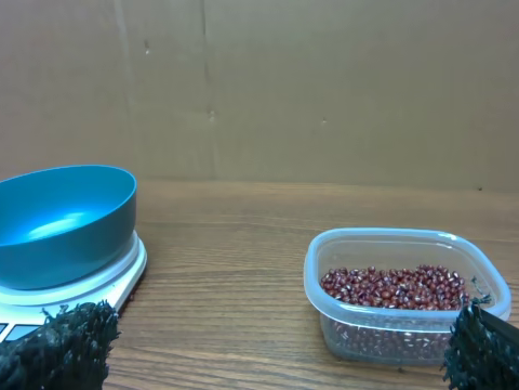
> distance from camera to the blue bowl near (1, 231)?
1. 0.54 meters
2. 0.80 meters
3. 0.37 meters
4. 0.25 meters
3. 0.37 meters
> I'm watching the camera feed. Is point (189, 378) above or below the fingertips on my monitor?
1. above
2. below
2. below
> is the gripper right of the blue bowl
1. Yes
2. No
1. Yes
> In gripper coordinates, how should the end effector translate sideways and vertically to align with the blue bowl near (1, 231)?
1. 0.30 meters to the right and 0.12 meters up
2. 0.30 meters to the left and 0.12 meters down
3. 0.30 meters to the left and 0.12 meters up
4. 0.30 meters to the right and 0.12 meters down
2. 0.30 meters to the left and 0.12 meters down
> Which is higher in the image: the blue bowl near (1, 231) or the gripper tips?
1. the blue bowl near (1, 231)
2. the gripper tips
1. the blue bowl near (1, 231)
